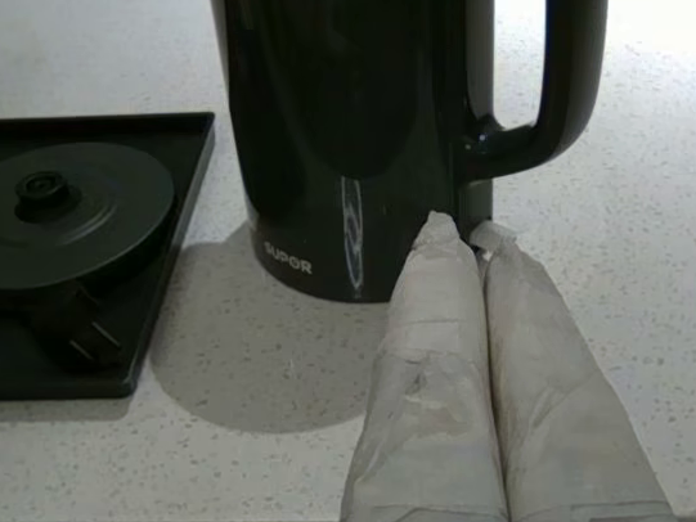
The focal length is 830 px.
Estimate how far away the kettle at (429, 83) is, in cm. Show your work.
True size: about 16.4 cm
Opposite edges: (227, 83), (598, 83)
Size in the image = 598 - 227 = 371 px
Depth = focal length * true size / size in the image = 830 * 16.4 / 371 = 36.7 cm
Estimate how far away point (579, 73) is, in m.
0.322
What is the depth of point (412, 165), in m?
0.378
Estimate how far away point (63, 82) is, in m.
0.616
